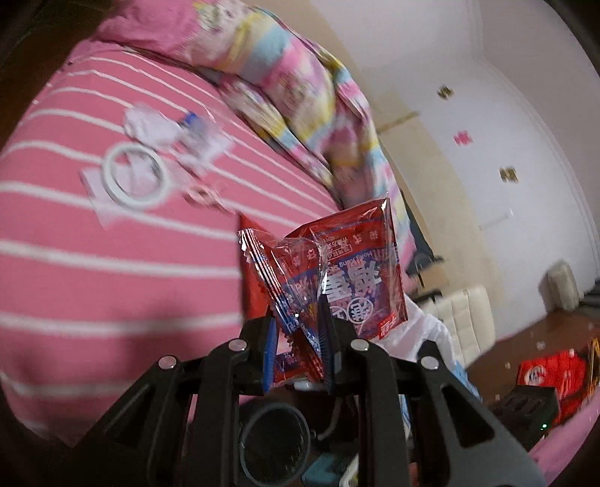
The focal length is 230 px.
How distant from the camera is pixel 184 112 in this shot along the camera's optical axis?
36.8cm

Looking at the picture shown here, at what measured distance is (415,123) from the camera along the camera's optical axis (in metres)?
1.767

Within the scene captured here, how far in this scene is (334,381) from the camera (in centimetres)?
6.5

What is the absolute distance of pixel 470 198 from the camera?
1478 millimetres

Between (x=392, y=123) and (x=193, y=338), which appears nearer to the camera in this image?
(x=193, y=338)

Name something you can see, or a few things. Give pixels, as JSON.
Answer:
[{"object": "red box", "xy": [551, 371]}, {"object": "pink striped bed", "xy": [94, 262]}, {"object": "white ring", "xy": [135, 176]}]

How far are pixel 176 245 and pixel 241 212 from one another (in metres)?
0.165

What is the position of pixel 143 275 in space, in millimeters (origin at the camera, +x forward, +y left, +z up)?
(213, 171, -34)

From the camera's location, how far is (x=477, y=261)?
1406mm

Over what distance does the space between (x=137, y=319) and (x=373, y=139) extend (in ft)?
2.742

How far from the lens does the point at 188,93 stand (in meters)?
0.397

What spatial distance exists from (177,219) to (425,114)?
2331 millimetres

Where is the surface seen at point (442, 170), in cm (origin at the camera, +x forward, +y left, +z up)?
(162.0, -123.6, 63.2)

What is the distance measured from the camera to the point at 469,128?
147.5cm

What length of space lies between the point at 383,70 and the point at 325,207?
5.982ft

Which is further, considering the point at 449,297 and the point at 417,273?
the point at 417,273

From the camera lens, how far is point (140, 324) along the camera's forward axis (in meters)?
0.190

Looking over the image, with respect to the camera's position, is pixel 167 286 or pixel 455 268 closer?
pixel 167 286
